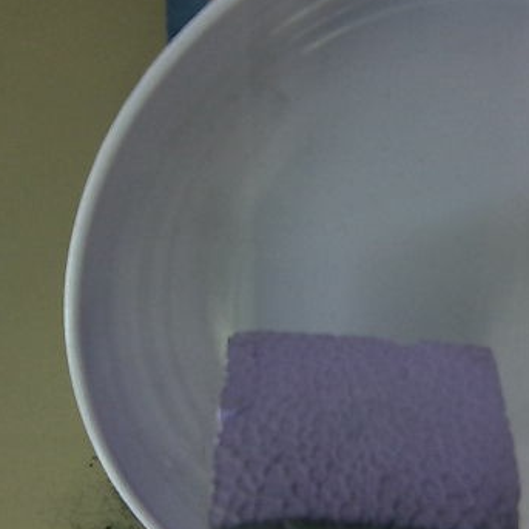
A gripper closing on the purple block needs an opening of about 5.2 centimeters.
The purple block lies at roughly 12.8 centimeters from the camera.
